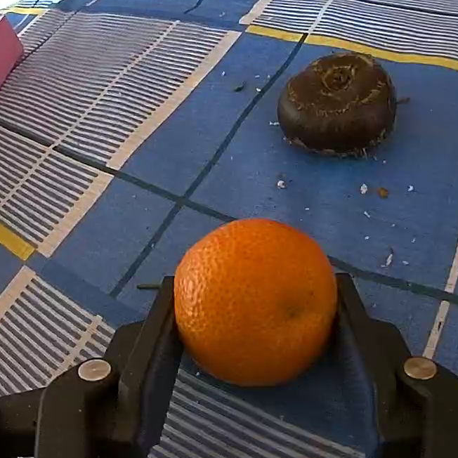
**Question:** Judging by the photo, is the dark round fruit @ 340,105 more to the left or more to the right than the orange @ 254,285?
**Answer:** Right.

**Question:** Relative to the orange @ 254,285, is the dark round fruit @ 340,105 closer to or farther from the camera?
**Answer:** Farther.

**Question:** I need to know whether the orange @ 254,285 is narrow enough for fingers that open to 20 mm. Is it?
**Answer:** No.

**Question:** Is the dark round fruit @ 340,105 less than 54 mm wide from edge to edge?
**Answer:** Yes.

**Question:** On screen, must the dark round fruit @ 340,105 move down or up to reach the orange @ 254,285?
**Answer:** Down.

